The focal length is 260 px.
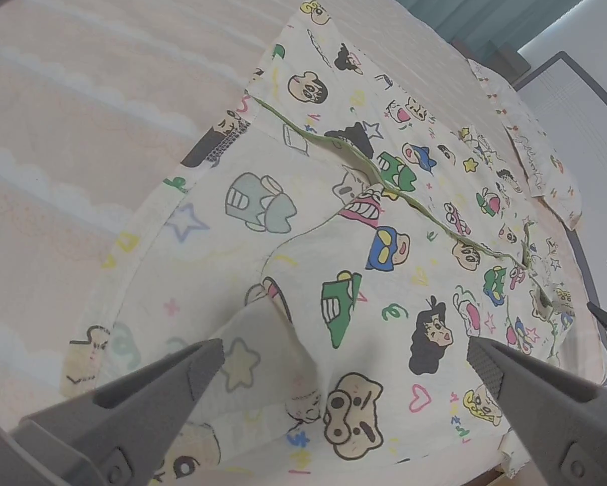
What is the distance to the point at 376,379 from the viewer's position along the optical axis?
0.154 meters

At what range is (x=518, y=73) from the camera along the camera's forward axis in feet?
3.068

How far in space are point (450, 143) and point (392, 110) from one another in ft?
0.383

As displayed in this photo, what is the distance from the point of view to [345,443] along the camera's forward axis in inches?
5.17

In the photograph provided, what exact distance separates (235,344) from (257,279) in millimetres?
37

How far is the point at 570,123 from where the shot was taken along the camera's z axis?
68.9 centimetres

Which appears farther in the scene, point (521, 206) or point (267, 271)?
point (521, 206)

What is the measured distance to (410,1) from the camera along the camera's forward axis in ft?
3.173

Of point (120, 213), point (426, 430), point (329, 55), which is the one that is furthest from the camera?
point (329, 55)

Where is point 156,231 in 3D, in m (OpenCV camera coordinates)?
(-0.078, -0.005, 0.130)

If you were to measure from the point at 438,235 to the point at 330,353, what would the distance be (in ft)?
0.545

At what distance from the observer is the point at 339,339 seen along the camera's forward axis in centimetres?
15.4

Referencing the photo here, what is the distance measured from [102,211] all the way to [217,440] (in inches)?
4.97

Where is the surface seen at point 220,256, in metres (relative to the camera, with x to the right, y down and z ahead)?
(-0.045, 0.008, 0.141)

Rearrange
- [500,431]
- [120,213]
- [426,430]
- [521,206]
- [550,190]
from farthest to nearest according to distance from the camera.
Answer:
1. [550,190]
2. [521,206]
3. [500,431]
4. [426,430]
5. [120,213]

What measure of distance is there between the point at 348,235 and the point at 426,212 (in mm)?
104

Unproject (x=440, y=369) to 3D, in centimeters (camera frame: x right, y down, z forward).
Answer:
(10.3, 10.2, 17.7)

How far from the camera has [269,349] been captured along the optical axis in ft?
0.445

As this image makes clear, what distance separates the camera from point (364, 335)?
162 millimetres

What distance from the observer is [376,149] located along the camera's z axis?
245mm

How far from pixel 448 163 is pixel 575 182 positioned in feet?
2.524

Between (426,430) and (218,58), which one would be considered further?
(218,58)

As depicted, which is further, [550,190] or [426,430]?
[550,190]
